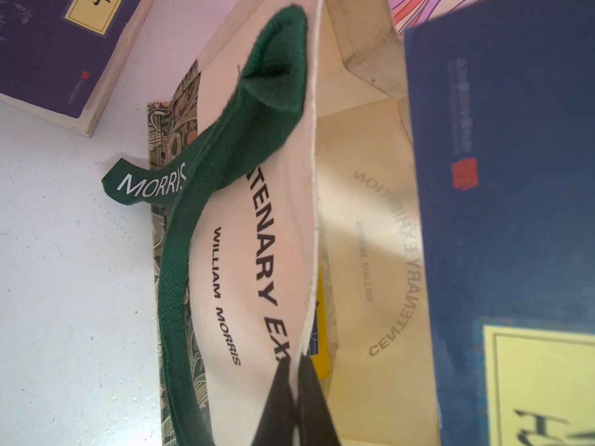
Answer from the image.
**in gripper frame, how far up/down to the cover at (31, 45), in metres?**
up by 0.111 metres

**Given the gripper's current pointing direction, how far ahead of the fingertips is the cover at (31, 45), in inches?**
7.2 inches

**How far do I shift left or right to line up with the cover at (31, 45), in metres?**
left by 0.206 metres

